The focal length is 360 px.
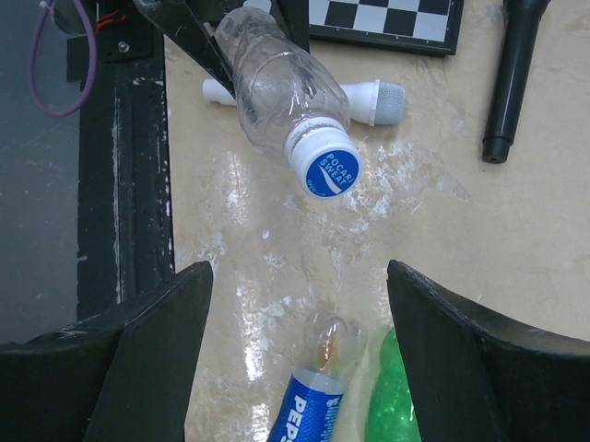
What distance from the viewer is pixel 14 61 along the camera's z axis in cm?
47.8

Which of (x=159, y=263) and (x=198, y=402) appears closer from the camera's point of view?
(x=198, y=402)

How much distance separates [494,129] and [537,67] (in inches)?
4.58

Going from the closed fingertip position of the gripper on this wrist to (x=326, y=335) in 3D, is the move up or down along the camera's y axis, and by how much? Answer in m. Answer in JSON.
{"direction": "down", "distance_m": 0.081}

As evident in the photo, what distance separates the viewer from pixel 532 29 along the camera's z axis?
0.396 metres

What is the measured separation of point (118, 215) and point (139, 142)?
3.72 inches

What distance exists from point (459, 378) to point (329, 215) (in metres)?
0.329

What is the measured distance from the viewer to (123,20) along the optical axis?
18.55 inches

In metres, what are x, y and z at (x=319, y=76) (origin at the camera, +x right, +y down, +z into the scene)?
(0.009, -0.077, 0.185)

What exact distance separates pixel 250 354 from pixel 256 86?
28.9 centimetres

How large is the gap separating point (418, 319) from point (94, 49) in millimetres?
462

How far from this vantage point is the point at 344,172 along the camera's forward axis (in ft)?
0.541

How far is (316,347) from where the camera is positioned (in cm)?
35.1

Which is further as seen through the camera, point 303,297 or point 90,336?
point 303,297

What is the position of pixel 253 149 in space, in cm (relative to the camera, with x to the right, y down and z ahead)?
(-5.7, -9.2, 43.1)

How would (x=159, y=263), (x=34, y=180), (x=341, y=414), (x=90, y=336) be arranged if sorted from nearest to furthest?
1. (x=90, y=336)
2. (x=341, y=414)
3. (x=159, y=263)
4. (x=34, y=180)

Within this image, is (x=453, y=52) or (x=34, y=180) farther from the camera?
(x=34, y=180)

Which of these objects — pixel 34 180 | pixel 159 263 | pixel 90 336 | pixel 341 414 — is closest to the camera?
pixel 90 336

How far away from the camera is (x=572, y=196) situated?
389 mm

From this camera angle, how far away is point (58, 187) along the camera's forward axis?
435 millimetres

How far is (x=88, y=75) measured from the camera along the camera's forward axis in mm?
414

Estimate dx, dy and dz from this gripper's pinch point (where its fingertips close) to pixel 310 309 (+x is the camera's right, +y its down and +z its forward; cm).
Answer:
(1.0, 7.1, 23.9)

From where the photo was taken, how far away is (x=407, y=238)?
0.395m

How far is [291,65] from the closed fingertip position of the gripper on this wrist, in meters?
0.105

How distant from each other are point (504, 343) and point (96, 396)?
0.076m

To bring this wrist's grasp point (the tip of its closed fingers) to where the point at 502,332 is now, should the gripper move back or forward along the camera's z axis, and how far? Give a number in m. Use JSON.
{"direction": "back", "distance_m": 0.075}

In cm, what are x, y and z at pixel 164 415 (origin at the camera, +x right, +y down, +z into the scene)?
(-3.8, 5.2, 9.9)
